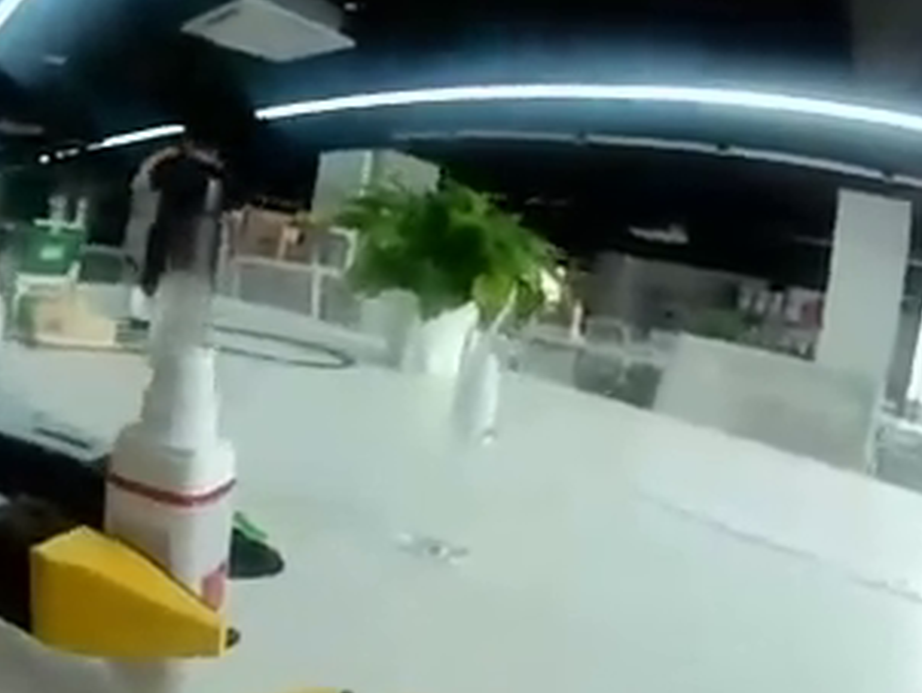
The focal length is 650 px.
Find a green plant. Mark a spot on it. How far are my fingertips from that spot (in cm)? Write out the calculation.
Where the fingertips would meet: pixel (439, 653), depth ≈ 12.8 cm
Green plant: pixel (444, 245), depth ≈ 93.1 cm
Forward = object depth − fingertip depth = 93.1 − 12.8 = 80.3 cm
Right of the fingertips ≈ 7.4 cm
Down from the fingertips ≈ -26.5 cm
Distance = √(forward² + right² + down²) = √(80.3² + 7.4² + (-26.5)²) = 84.9 cm
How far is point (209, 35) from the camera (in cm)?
389.9
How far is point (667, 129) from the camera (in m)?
4.317
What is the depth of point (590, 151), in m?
5.032
